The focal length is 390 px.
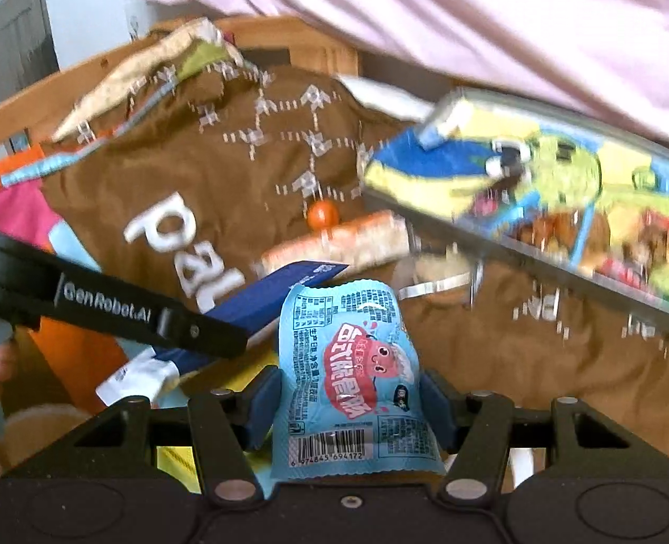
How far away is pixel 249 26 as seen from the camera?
0.567 meters

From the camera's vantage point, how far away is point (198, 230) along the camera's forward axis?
360 millimetres

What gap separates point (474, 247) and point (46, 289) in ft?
1.055

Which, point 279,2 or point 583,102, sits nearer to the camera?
point 583,102

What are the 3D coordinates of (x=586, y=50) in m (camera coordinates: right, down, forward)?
(0.313, -0.283, 0.362)

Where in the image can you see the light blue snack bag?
(347, 366)

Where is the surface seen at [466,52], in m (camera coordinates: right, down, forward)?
(0.170, -0.290, 0.439)

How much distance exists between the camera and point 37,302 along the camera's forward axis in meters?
0.090

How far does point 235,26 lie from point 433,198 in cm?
48.4

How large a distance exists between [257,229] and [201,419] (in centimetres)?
32.1

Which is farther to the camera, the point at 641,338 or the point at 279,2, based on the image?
the point at 279,2

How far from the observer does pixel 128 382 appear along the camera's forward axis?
17.3cm

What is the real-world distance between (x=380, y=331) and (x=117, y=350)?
223mm

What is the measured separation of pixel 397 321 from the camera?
154mm

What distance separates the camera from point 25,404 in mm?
214

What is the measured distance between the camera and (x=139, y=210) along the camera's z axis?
345mm

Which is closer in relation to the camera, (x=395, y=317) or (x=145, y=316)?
(x=145, y=316)

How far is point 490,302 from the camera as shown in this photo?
0.314m
